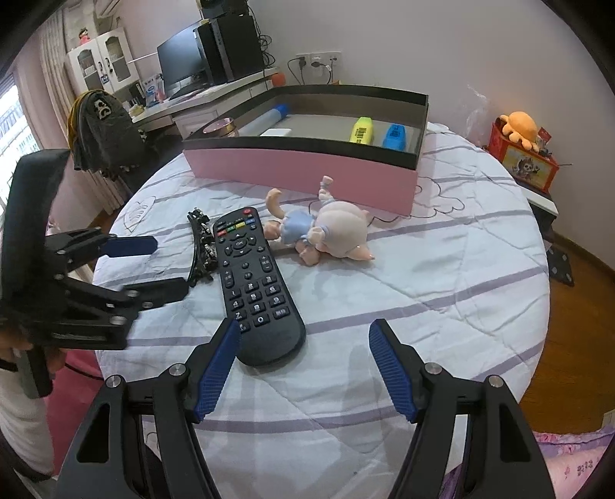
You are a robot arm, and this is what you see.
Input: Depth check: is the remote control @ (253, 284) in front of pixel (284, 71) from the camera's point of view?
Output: Yes
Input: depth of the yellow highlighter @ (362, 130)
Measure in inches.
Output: 10.2 inches
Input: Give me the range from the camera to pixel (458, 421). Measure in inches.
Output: 3.5 inches
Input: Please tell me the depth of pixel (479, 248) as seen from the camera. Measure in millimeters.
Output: 154 millimeters
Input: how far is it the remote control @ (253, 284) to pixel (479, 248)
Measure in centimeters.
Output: 17.8 centimeters
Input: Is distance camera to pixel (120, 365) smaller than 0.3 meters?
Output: Yes
